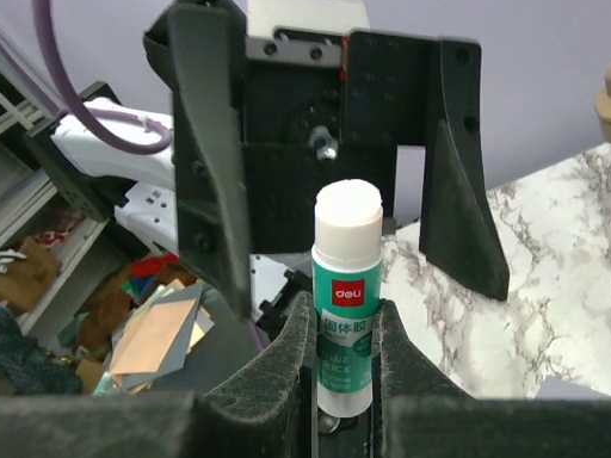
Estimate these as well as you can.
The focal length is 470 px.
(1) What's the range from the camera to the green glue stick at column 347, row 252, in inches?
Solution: 4.7in from the camera.
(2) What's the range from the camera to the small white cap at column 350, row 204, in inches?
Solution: 4.5in from the camera.
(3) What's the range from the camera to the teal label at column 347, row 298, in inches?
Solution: 5.0in from the camera.
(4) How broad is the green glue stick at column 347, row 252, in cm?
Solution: Looks like 1.8cm.
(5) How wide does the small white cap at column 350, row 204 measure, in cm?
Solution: Close to 1.6cm.
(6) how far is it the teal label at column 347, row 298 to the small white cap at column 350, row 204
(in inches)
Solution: About 1.0in.
